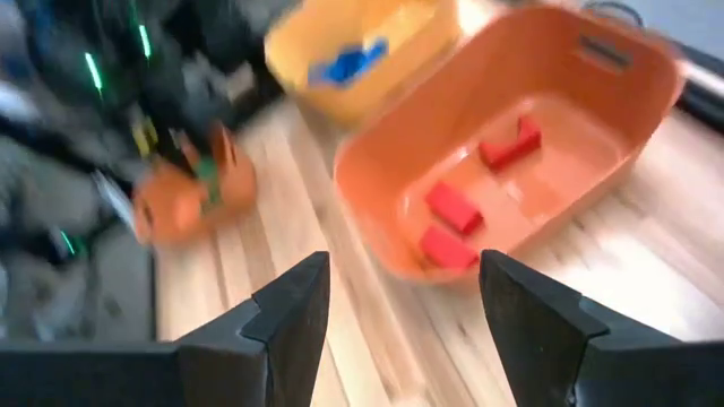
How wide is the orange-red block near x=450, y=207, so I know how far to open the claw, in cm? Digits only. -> 3.3
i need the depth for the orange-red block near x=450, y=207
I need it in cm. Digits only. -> 39.6
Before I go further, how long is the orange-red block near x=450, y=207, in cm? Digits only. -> 6.4
